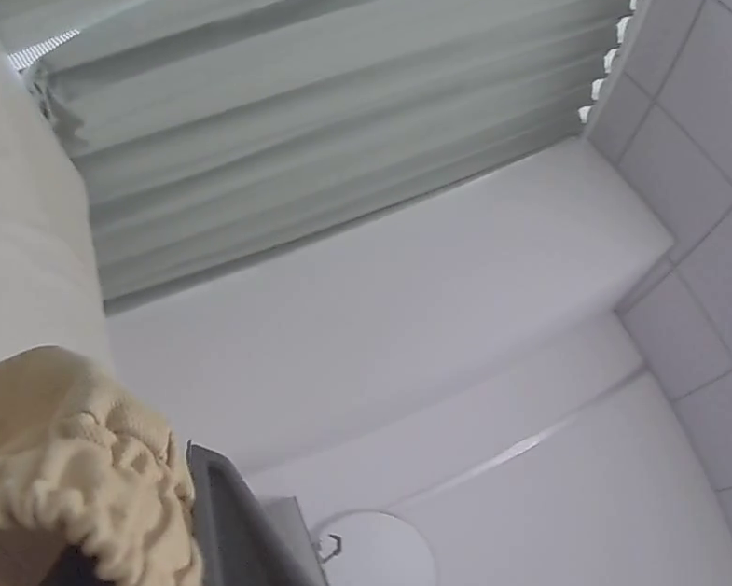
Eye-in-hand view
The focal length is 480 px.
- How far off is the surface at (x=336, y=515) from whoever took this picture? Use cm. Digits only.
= 244.5
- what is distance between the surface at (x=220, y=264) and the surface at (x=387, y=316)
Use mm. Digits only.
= 798
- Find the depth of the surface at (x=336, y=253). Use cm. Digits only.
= 234.5
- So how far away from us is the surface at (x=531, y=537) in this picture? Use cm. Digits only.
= 260.0
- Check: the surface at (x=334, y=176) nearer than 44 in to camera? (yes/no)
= No.
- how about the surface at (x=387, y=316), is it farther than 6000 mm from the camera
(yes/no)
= No.
